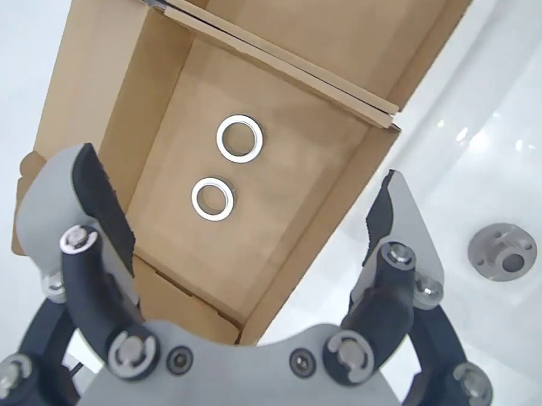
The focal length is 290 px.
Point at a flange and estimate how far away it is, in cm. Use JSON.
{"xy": [502, 253], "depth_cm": 24.2}
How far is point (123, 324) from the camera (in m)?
0.066
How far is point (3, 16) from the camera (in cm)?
121.4
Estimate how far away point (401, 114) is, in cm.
25.9
